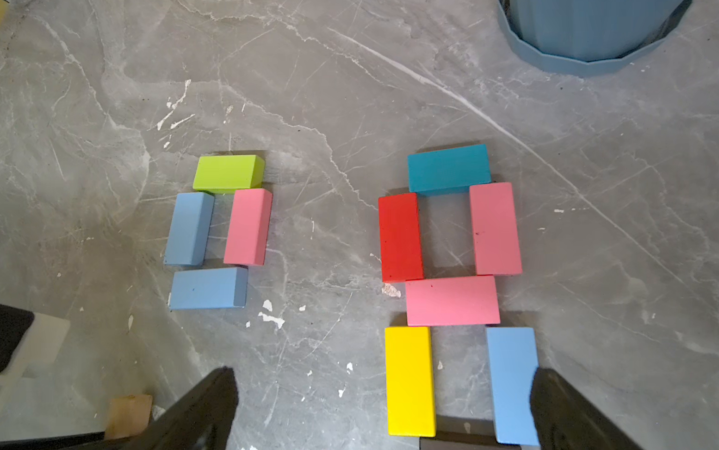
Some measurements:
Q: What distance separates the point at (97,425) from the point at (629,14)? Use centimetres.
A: My estimate is 47.5 centimetres.
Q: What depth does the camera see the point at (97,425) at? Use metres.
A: Approximately 0.277 metres.
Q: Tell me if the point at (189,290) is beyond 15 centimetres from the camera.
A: yes
